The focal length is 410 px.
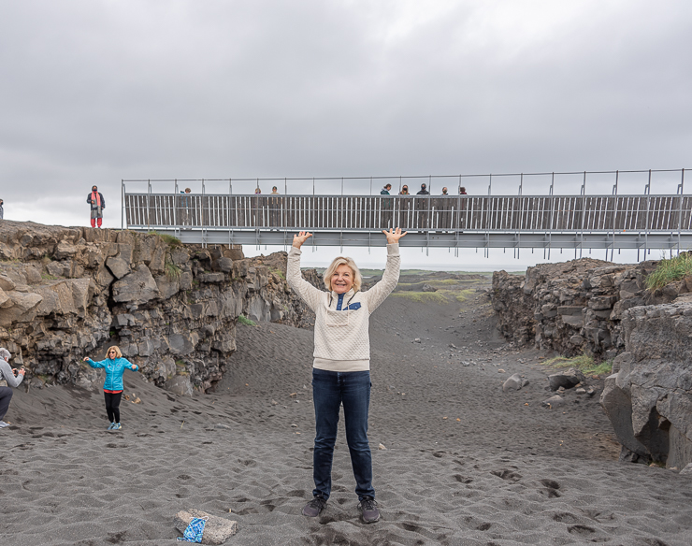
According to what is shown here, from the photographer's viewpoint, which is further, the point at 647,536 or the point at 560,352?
the point at 560,352

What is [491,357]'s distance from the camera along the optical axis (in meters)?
21.1

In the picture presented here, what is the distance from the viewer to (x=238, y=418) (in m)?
10.5

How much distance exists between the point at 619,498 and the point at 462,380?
1079 cm

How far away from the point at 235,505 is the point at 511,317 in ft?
81.0

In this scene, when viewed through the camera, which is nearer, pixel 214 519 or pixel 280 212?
pixel 214 519

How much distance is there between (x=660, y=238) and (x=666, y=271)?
4389mm

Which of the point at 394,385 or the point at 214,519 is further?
the point at 394,385

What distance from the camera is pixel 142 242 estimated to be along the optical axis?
1098cm

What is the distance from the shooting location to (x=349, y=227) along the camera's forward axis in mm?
14805

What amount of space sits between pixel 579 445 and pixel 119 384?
8990 millimetres

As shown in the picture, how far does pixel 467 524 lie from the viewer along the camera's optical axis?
12.6 ft

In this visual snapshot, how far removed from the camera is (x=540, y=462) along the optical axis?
6.51m

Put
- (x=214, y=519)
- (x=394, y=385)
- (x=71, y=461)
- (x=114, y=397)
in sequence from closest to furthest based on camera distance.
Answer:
(x=214, y=519) → (x=71, y=461) → (x=114, y=397) → (x=394, y=385)

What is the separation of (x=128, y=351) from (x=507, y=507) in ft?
30.7

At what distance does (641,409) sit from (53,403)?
10.0 metres

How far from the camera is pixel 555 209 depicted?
1431 cm

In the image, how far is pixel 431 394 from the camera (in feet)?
45.0

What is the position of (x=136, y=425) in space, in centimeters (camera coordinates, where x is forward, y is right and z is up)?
(805, -412, -301)

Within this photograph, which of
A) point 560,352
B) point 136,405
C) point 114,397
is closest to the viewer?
point 114,397

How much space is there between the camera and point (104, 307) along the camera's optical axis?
9773 millimetres

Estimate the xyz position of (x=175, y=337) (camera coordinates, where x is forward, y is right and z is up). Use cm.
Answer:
(1212, -507, -193)

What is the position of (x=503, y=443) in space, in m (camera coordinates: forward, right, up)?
(8.59, 3.32, -3.59)
